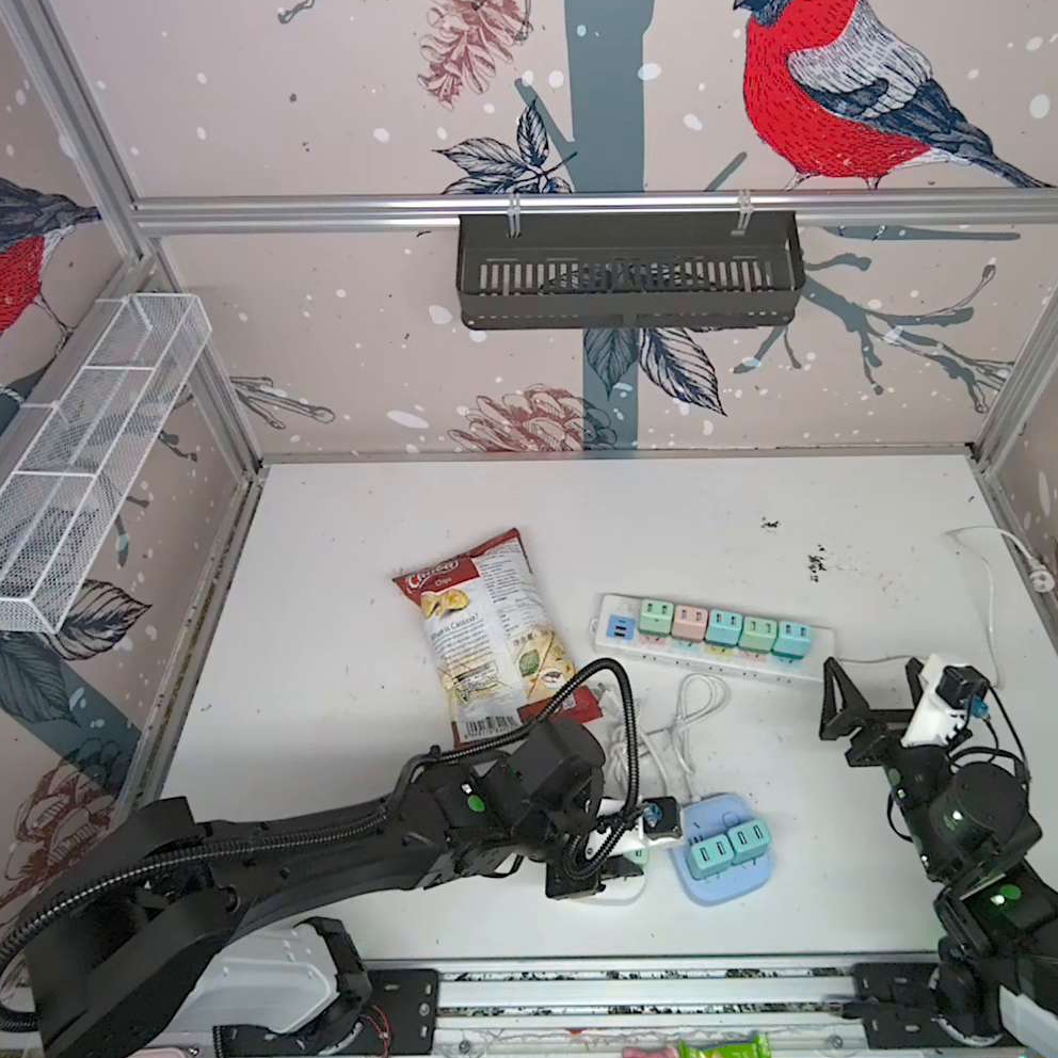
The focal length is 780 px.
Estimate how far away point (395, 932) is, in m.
0.810
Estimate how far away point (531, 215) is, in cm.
94.9
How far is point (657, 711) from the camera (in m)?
0.955
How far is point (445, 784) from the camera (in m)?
0.618
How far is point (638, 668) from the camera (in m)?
0.984
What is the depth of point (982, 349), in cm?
112.6
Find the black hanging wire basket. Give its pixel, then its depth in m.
(517, 271), 0.956 m
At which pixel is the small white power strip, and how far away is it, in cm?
(677, 522), 112.7 cm
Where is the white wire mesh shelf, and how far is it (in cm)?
(21, 564), 71.5 cm
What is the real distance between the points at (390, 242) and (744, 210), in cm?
45.0
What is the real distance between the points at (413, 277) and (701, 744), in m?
0.695
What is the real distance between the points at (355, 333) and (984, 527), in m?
0.963
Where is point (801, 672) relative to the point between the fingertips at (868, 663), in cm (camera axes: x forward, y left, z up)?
14.9, 2.7, -3.8
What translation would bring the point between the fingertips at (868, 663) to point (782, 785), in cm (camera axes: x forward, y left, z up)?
9.0, 6.6, -15.7
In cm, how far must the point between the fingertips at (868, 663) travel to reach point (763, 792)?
20.4
